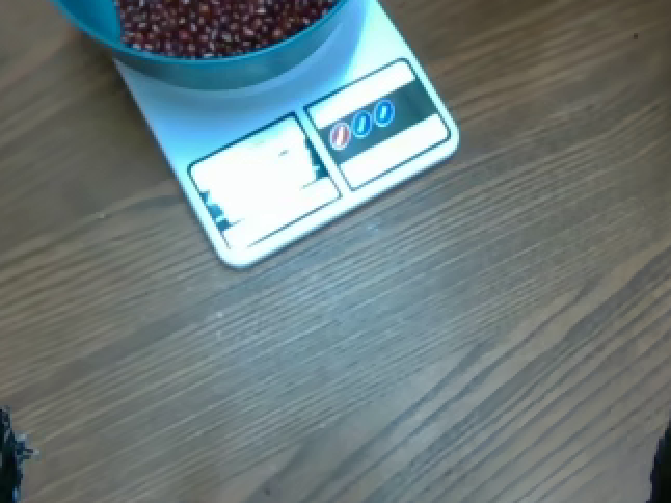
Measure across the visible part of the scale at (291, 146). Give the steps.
Real size ≈ 15.1 cm
Edge pixels: (173, 169), (406, 46)
Size in pixels = √((406 - 173)² + (169 - 46)²) = 263 px
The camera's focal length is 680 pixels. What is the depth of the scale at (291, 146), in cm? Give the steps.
Distance from the camera = focal length × real size / size in pixels = 680 × 15.1 / 263 = 39.0 cm
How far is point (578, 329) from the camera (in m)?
0.371
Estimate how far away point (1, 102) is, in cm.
39.6
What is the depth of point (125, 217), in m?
0.378
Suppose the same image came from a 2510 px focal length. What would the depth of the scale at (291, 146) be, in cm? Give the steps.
Distance from the camera = focal length × real size / size in pixels = 2510 × 15.1 / 263 = 144.1 cm
